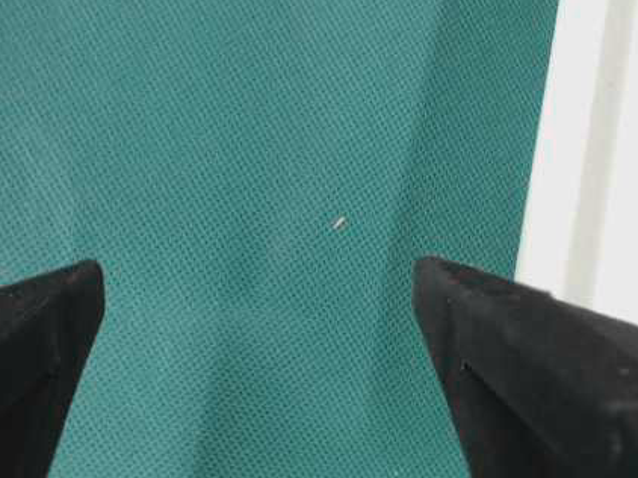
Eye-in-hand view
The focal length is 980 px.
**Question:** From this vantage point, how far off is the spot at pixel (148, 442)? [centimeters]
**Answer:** Somewhere near 21.5 centimeters.

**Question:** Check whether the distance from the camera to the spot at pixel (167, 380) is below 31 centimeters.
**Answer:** yes

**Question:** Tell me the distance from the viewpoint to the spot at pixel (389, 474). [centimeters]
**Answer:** Looks like 23.1 centimeters.

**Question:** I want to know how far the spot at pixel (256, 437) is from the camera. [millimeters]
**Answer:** It's 223 millimeters away.

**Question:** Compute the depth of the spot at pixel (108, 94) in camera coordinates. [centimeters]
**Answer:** It's 21.9 centimeters away.

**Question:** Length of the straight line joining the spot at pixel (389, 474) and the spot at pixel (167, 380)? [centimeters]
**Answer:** Just about 5.7 centimeters.

